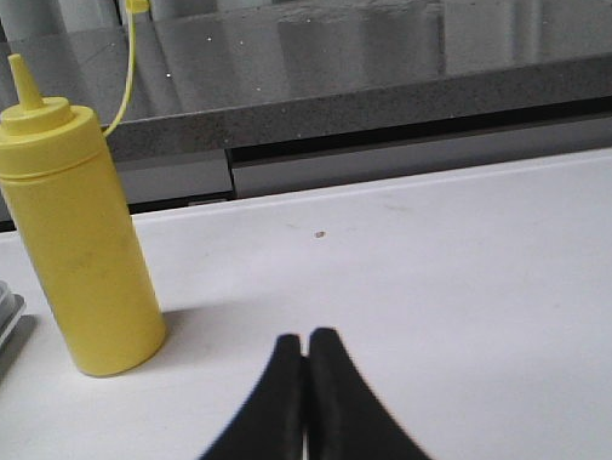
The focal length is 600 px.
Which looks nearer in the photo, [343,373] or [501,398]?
[343,373]

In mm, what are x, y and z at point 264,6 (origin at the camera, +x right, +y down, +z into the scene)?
(-73, -395, 1050)

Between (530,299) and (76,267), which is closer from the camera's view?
(76,267)

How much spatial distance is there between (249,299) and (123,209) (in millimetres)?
133

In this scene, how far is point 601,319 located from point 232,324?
0.240 metres

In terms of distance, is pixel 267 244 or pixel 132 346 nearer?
pixel 132 346

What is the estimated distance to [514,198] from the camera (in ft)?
1.706

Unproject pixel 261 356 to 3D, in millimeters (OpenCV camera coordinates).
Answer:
(-29, 81, 389)

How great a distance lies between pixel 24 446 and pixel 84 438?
0.035 meters

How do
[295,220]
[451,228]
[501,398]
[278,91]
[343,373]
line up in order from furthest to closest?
1. [278,91]
2. [295,220]
3. [451,228]
4. [501,398]
5. [343,373]

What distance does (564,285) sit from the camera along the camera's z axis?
16.02 inches

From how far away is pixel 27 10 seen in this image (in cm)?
109.6

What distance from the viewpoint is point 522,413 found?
320 mm

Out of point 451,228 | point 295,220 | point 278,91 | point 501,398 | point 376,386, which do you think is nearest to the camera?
point 501,398

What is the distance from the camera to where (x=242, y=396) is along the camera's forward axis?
0.361 metres

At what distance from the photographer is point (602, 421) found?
0.308 m

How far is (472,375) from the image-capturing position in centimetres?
34.9

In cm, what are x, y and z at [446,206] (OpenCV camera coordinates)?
(12.4, -2.0, 52.4)

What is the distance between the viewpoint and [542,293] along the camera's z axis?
1.325 ft

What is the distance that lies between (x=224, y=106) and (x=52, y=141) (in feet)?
0.863

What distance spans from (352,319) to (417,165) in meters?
0.240

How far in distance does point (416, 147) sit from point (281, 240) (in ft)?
0.571

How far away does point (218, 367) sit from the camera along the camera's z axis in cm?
38.6
